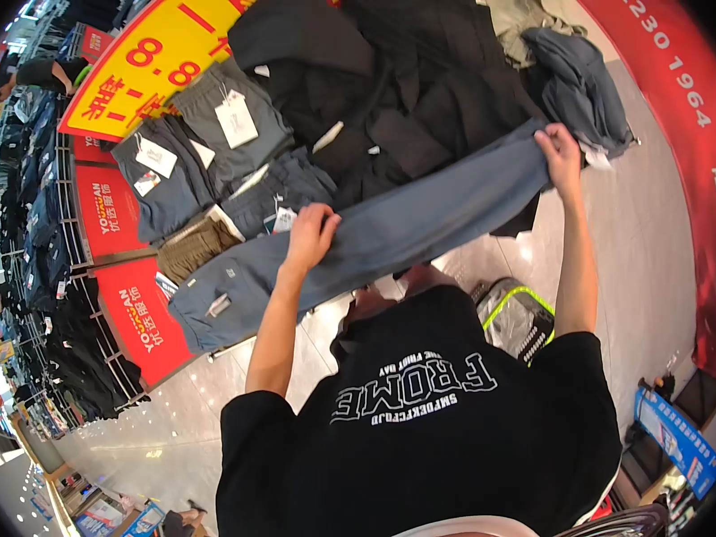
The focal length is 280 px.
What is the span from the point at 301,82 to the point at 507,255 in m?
1.261

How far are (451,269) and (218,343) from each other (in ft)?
3.730

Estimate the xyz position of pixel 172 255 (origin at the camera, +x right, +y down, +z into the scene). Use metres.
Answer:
(-0.424, -0.031, 0.526)

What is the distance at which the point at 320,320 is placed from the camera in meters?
1.539

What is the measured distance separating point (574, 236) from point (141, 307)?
1784mm

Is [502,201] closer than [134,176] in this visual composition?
Yes

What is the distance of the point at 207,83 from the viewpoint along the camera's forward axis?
50.4cm

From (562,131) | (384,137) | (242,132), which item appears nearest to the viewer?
(562,131)

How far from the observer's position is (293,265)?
1.554ft

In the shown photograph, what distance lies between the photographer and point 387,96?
19.82 inches

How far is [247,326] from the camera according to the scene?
61.4cm

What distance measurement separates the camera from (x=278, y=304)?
0.444 m

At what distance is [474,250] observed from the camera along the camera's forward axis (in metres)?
1.290

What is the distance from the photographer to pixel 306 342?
1.533 metres

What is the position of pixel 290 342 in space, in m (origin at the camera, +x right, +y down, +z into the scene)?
(-0.113, 0.124, 0.440)

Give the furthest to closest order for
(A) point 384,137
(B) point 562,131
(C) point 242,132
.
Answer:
1. (C) point 242,132
2. (A) point 384,137
3. (B) point 562,131

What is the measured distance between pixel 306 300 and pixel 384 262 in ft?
0.622

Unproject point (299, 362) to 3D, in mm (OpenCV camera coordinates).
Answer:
(-344, 554, 1528)

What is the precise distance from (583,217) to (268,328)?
545mm

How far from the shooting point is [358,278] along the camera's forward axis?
1.879 ft

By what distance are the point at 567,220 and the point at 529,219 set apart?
0.421ft

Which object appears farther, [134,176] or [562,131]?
[134,176]

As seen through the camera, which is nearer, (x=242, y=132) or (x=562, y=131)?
(x=562, y=131)
